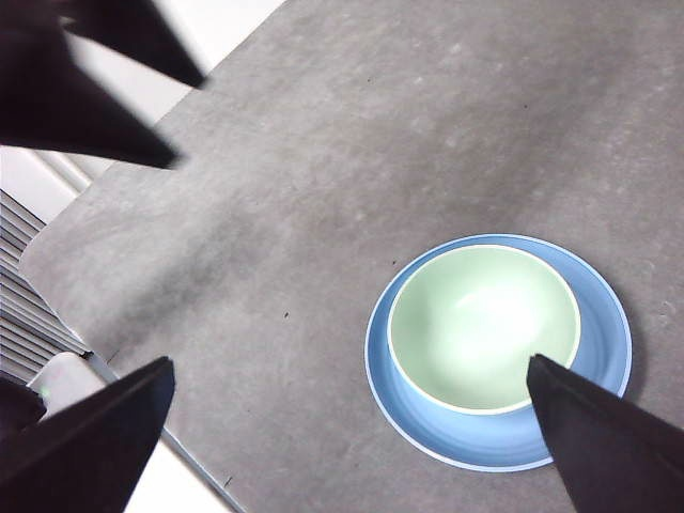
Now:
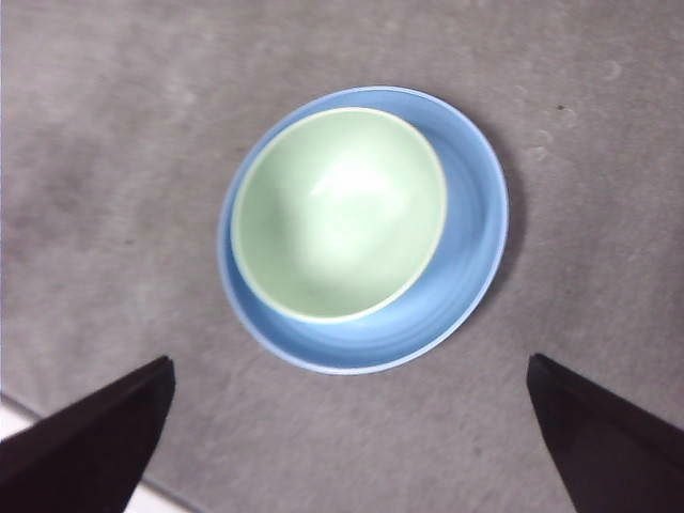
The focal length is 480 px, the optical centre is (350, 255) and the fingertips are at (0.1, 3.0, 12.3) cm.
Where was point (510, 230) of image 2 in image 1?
[631, 379]
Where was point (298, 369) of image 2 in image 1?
[413, 455]
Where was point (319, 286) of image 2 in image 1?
[443, 385]
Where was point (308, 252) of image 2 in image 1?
[438, 355]
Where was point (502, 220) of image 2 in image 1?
[625, 368]
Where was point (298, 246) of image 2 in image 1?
[431, 347]
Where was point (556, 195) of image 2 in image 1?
[676, 359]
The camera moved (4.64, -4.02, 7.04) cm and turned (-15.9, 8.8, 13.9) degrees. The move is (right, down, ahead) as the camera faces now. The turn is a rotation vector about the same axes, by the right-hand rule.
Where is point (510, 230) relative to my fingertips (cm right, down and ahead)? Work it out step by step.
Match in image 1: (631, 379)
Lens distortion: small
Corrected for the turn = (631, 379) rotated by (15.9, -8.8, -13.9) degrees = (541, 184)
Shift in y = 184 - 230 = -46 px
Pixels from centre = 184 - 255 = -71 px
Depth = (focal length × move down - pixels from centre × move ahead) / shift = (480 × (-4.02) - (-71) × 7.04) / (-46) = (-1929.6 - (-499.84)) / (-46) = -1429.76 / (-46) = 31.1 cm
Right of the camera = (x - centre x) × depth / focal length = (510 - 350) × 31.1 / 480 = 10.4 cm
Down from the camera = (y - centre y) × depth / focal length = (230 - 255) × 31.1 / 480 = -1.6 cm
Offset = (right, down, depth) - fingertips = (10.4, -1.6, 31.1) - (0.1, 3.0, 12.3) = (10.3, -4.6, 18.8) cm
Between the fingers? no
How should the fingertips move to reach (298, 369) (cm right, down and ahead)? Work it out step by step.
Match in image 1: (413, 455)
Lens distortion: small
Corrected for the turn = (413, 455) rotated by (15.9, -8.8, -13.9) degrees = (365, 301)
Shift in y = 301 - 369 = -68 px
Pixels from centre = 301 - 255 = 46 px
Depth = (focal length × move down - pixels from centre × move ahead) / shift = (480 × (-4.02) - 46 × 7.04) / (-68) = (-1929.6 - 323.84) / (-68) = -2253.44 / (-68) = 33.1 cm
Right of the camera = (x - centre x) × depth / focal length = (298 - 350) × 33.1 / 480 = -3.6 cm
Down from the camera = (y - centre y) × depth / focal length = (369 - 255) × 33.1 / 480 = 7.9 cm
Offset = (right, down, depth) - fingertips = (-3.6, 7.9, 33.1) - (0.1, 3.0, 12.3) = (-3.7, 4.9, 20.8) cm
Between the fingers? no
